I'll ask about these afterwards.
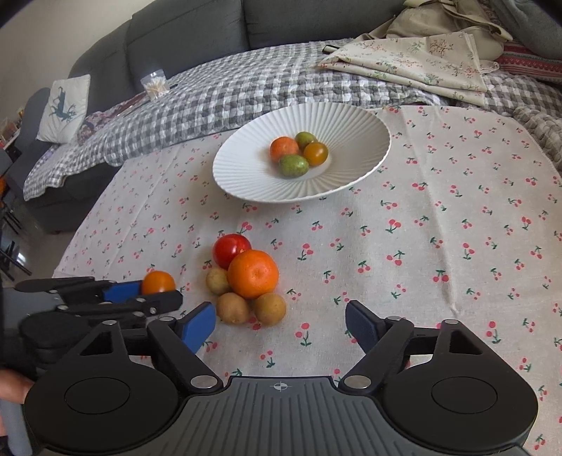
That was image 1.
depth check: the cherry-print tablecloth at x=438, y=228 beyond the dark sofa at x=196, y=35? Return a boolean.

False

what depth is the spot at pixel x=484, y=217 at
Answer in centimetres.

20.6cm.

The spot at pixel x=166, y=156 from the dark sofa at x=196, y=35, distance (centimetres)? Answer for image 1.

67.3cm.

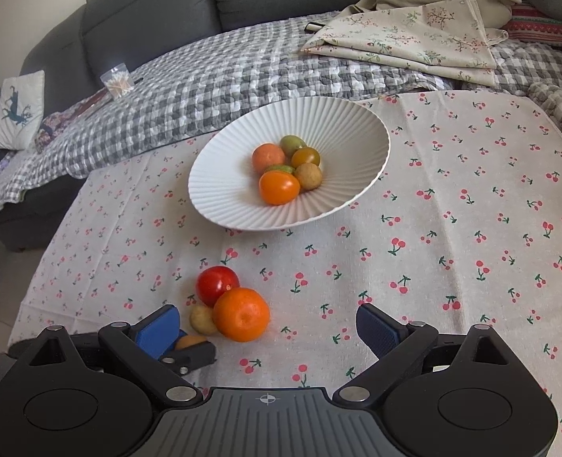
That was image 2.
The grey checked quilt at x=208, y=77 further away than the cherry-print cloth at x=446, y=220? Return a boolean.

True

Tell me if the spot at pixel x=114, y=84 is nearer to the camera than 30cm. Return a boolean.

False

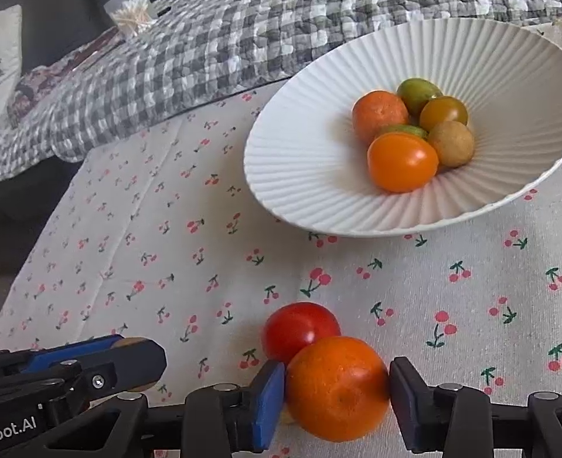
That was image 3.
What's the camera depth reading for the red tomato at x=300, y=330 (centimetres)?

19.3cm.

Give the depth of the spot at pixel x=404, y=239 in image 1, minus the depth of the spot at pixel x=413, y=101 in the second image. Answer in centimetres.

-10.5cm.

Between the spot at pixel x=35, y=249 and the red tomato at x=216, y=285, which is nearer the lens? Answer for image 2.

The red tomato at x=216, y=285.

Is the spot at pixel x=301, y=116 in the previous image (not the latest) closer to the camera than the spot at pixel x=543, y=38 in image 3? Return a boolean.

False

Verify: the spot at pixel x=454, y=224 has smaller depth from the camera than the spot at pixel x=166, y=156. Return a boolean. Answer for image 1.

True

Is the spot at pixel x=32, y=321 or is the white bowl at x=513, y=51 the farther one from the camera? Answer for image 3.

The spot at pixel x=32, y=321.

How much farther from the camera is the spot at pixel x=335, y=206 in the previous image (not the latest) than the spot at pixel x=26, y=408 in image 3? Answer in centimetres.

12.2cm.

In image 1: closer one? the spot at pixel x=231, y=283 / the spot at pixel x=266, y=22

The spot at pixel x=231, y=283.

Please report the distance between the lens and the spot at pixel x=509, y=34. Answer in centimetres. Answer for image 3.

25.1cm.

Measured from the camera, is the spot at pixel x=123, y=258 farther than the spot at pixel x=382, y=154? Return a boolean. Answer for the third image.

True

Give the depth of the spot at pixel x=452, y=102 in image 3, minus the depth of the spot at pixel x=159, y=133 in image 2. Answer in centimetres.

-21.3cm.

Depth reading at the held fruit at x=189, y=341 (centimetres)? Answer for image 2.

20.1cm.

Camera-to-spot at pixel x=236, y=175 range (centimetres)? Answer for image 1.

29.8cm.

